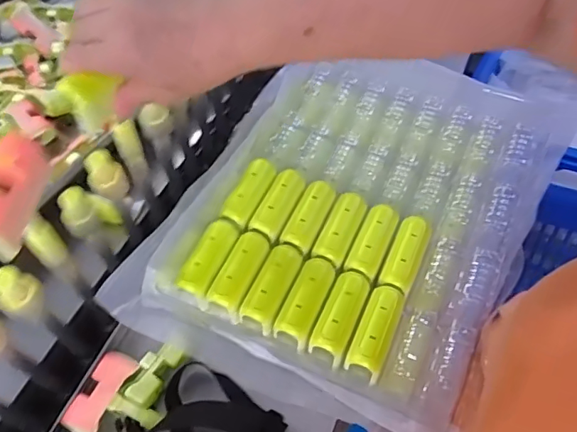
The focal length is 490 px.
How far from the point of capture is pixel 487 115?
541 millimetres

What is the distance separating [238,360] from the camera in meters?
0.444

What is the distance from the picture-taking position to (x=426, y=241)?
17.26 inches

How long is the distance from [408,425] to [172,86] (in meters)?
0.307

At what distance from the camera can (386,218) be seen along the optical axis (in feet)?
1.486

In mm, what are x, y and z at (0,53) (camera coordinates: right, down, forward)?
(-437, -246, 751)

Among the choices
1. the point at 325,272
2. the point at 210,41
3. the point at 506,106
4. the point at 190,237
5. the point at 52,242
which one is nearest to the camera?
the point at 210,41

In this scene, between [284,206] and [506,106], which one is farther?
[506,106]

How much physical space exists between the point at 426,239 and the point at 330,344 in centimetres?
13.5

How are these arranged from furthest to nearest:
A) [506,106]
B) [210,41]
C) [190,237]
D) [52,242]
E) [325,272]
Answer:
1. [506,106]
2. [190,237]
3. [325,272]
4. [52,242]
5. [210,41]

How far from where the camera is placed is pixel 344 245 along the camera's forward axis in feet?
1.439

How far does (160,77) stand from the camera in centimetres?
33.4

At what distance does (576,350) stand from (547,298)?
47 mm

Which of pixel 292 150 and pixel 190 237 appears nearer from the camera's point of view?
pixel 190 237

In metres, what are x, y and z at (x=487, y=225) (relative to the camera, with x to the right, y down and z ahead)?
(0.185, 0.009, 0.454)

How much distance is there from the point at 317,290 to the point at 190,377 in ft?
0.604

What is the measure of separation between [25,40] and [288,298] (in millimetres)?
633

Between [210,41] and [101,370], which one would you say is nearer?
[210,41]

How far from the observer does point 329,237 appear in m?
0.442

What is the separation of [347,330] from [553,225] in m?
0.547

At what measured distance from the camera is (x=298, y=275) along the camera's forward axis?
41.7cm

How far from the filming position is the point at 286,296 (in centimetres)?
40.4

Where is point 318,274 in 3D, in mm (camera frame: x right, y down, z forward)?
(26, 51, 418)
